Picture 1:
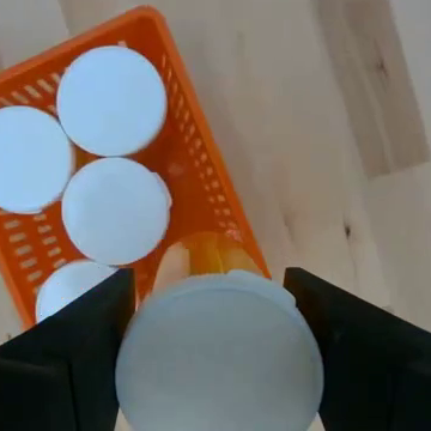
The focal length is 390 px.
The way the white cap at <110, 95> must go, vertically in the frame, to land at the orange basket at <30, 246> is down.
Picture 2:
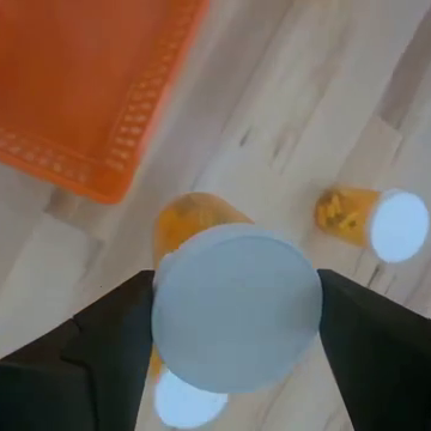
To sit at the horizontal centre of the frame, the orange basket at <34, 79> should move right.
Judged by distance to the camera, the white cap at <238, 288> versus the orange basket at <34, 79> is closer.
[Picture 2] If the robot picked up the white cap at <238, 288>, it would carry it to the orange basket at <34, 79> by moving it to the left in the frame.
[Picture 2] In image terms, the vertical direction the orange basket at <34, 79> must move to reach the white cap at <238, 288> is down.
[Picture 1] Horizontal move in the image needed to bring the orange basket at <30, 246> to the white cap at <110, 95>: right.
